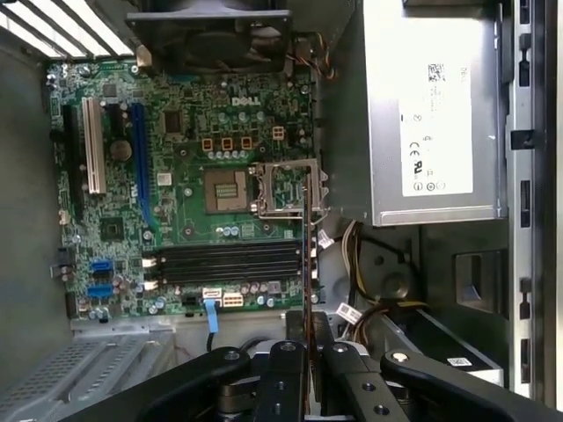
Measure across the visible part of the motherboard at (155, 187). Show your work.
Real size ~ 24.8 cm
Opposite edges: (58, 192), (323, 179)
Size in the image = sqrt((323 - 58)**2 + (192 - 179)**2) = 265 px
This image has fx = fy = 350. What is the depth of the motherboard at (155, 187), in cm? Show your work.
Distance from the camera = focal length * real size / size in the image = 350 * 24.8 / 265 = 32.8 cm
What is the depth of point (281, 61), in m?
0.260
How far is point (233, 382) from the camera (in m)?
0.103
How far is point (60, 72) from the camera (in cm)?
31.8
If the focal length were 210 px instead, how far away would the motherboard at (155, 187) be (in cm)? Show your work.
Distance from the camera = focal length * real size / size in the image = 210 * 24.8 / 265 = 19.7 cm
